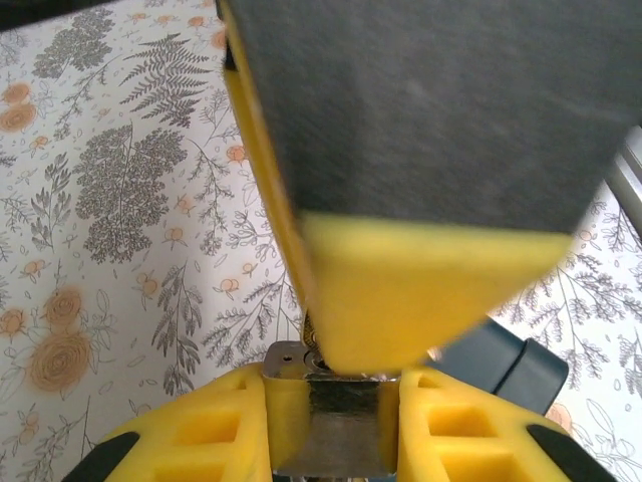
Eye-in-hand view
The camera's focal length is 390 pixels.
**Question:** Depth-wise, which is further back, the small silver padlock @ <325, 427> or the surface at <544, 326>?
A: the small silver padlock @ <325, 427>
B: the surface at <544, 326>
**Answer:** B: the surface at <544, 326>

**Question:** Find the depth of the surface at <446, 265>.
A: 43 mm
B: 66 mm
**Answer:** A: 43 mm

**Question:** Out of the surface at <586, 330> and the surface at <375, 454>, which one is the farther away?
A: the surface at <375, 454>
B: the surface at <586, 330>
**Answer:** B: the surface at <586, 330>

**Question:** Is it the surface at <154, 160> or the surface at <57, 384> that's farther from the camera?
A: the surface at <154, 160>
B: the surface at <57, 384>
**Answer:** A: the surface at <154, 160>

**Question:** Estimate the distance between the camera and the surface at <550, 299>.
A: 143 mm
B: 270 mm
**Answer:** B: 270 mm

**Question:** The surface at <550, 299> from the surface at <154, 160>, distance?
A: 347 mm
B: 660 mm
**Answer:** A: 347 mm

